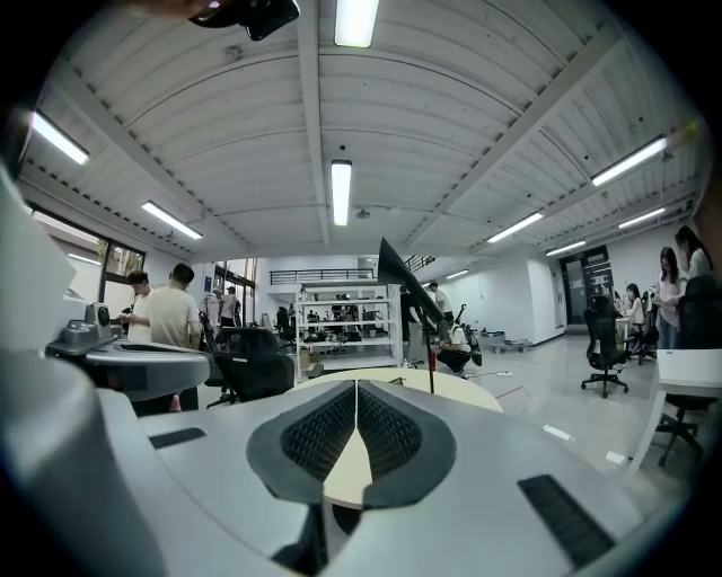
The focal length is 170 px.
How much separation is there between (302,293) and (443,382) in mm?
3129

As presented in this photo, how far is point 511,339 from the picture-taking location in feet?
12.505

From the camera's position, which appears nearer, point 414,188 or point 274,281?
point 414,188

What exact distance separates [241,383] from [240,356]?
9.49 inches

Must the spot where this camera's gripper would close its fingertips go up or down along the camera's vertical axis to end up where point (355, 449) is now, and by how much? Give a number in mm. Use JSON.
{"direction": "down", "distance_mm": 423}

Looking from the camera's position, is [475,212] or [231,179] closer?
[231,179]

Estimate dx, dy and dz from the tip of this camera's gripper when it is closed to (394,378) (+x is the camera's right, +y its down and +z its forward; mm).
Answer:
(258, 488, 916)

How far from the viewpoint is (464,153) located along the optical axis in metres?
1.513

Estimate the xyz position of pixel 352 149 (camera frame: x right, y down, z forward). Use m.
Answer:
(-0.029, -1.616, 1.578)

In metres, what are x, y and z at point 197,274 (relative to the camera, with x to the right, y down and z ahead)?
(-4.754, -0.597, 4.105)

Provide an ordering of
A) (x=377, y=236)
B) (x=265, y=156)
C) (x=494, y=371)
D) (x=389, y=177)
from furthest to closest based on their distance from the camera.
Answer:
(x=377, y=236) → (x=494, y=371) → (x=389, y=177) → (x=265, y=156)

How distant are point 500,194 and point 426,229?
146.8 cm

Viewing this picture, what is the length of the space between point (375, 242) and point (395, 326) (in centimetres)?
208.0

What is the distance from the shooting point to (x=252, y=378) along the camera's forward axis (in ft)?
2.736

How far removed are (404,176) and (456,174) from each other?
73.2cm

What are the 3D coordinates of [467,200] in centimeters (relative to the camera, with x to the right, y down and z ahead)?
(191.4, -160.3, 240.0)

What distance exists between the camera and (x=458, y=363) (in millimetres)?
2620

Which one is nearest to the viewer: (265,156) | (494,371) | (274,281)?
(265,156)

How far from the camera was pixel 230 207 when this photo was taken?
7.516ft

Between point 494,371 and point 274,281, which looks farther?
point 274,281

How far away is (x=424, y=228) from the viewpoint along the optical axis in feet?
10.436

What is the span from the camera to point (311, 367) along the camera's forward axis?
10.797 ft

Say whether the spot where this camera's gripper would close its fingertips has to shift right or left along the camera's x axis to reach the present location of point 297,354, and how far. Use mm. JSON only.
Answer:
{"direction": "left", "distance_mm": 1141}

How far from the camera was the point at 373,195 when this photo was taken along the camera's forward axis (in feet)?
7.993

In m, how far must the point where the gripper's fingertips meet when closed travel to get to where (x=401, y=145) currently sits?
2.278

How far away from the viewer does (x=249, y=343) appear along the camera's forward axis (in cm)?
81.6

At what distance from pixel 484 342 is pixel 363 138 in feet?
18.947
